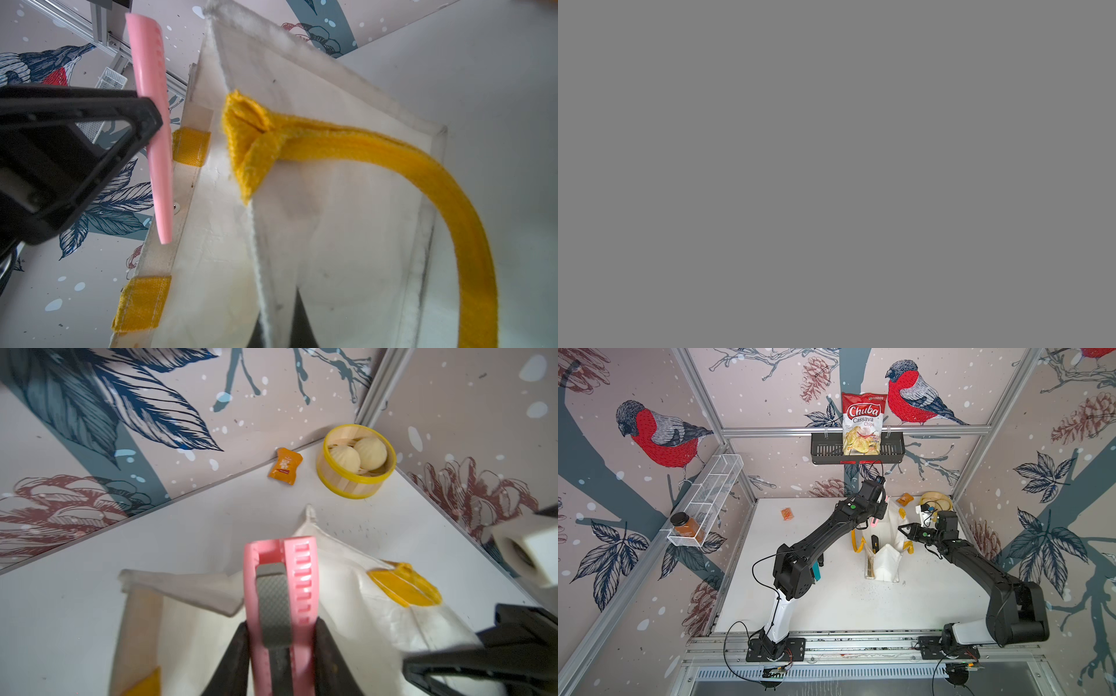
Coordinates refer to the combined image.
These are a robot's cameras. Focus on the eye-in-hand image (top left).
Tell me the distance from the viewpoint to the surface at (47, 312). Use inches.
Approx. 21.9 inches

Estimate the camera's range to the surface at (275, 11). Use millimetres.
Approx. 432 millimetres

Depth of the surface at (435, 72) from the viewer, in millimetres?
Approx. 265 millimetres

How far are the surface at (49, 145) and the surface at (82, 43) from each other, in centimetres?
Approx. 84.3 centimetres

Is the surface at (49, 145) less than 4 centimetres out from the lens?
No

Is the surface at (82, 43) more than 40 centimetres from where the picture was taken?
Yes

